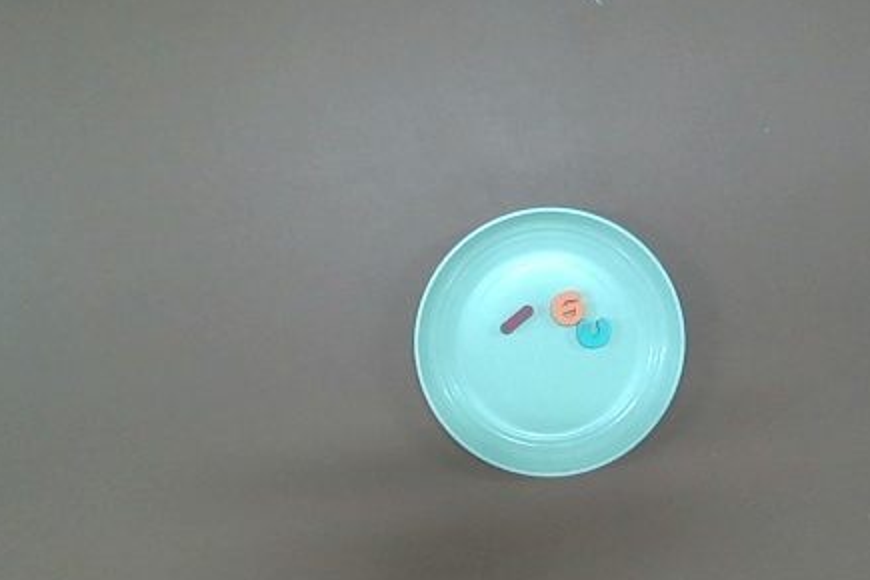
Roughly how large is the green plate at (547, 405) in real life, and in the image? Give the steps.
True span ≈ 19.6 cm
Opposite edges: (415, 342), (683, 342)
Span in the image = 683 − 415 = 268 px
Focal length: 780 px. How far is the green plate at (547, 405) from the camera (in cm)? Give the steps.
Depth = focal length × true span / span in the image = 780 × 19.6 / 268 = 57.0 cm
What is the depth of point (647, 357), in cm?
57.9
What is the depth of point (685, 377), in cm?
59.6
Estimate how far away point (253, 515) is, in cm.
60.1
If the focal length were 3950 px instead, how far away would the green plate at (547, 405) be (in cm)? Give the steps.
Depth = focal length × true span / span in the image = 3950 × 19.6 / 268 = 288.9 cm
